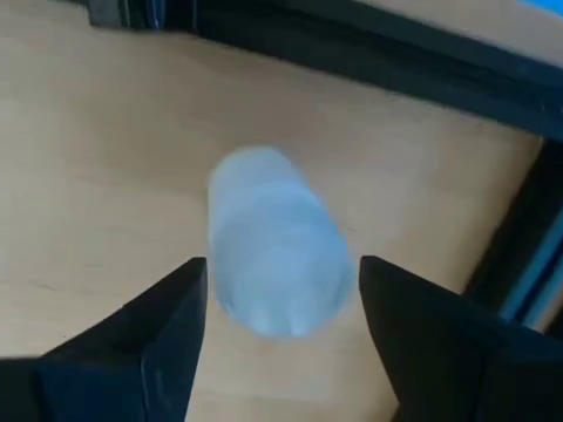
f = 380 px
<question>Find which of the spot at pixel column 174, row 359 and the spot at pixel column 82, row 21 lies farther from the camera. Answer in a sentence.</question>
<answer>That's the spot at pixel column 82, row 21.</answer>
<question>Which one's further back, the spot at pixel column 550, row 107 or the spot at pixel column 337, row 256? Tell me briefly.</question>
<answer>The spot at pixel column 550, row 107, by depth.</answer>
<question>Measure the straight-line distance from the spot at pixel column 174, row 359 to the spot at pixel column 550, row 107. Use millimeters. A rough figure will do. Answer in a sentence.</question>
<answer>It's about 141 mm.</answer>
